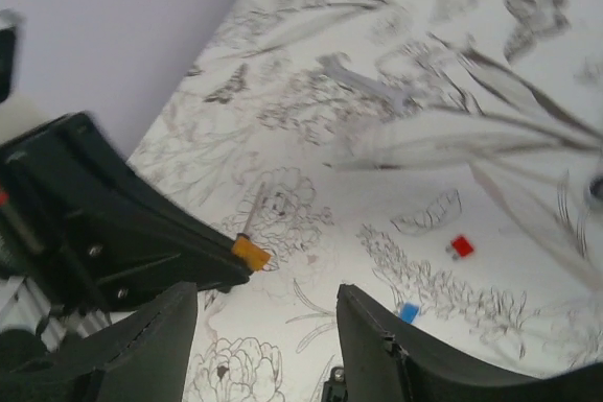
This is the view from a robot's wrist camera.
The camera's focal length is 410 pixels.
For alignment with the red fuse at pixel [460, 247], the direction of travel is right.
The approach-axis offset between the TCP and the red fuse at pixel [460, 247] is 144 mm.
